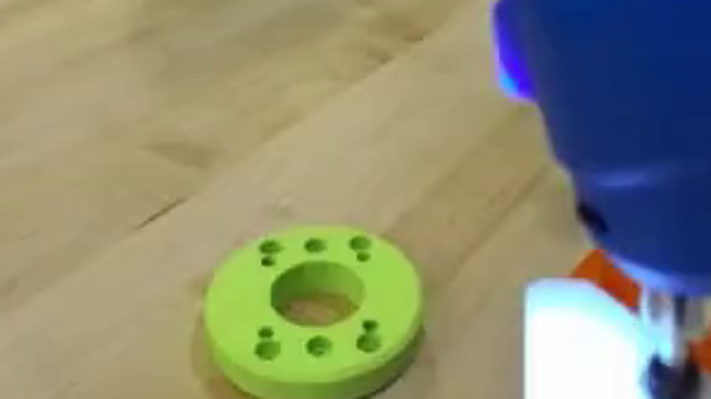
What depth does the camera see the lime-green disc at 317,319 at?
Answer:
14.6 inches.
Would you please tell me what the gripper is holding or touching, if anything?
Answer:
Nothing can be clearly seen being held or touched by a gripper.
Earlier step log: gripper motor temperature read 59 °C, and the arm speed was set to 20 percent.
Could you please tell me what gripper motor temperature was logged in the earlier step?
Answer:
59 °C
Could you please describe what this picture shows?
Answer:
A bright green ring-shaped part with several small holes lies on a wooden surface, with a blue device, a glowing white area and some orange parts at the right.
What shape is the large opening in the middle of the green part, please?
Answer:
The large opening is round.
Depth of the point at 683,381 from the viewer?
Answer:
3.7 inches.
